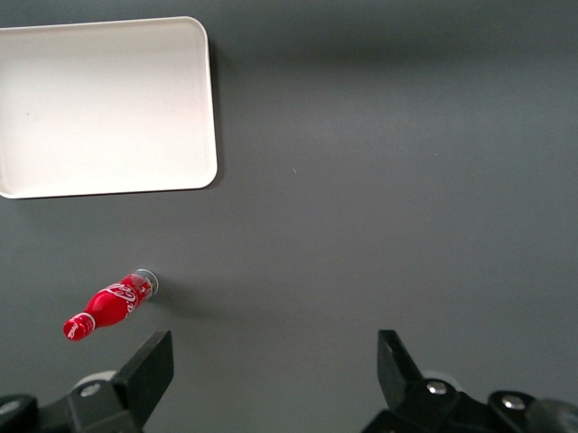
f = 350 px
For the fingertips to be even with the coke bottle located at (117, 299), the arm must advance 31 centimetres.
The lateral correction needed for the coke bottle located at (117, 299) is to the left.
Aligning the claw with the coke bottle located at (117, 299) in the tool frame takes 24 centimetres left and 10 centimetres down.
